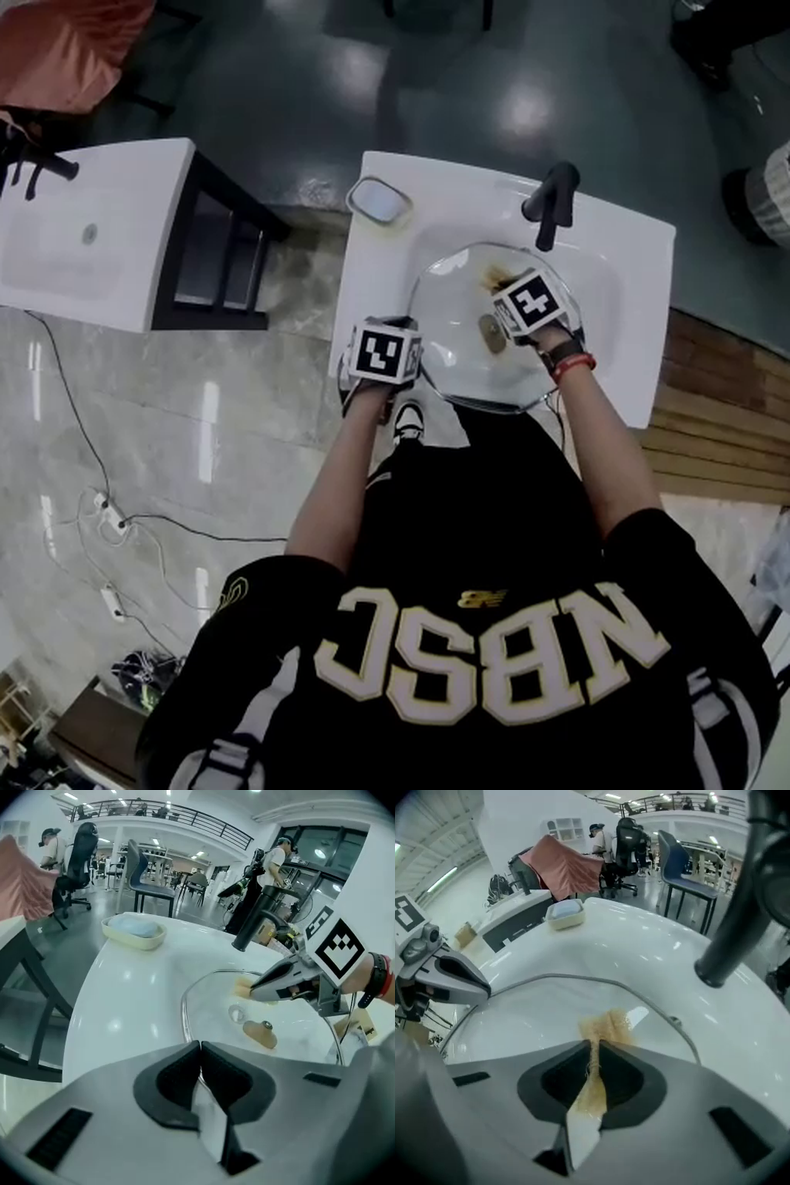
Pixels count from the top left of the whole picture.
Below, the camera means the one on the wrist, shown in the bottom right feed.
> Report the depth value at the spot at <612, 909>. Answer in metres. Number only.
0.196
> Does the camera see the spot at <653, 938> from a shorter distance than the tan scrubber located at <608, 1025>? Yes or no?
no
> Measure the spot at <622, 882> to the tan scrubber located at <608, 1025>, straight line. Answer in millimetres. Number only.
2292
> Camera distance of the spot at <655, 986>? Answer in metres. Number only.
0.122
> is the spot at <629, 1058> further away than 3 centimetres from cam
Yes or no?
yes
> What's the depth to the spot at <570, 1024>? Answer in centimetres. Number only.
19.5
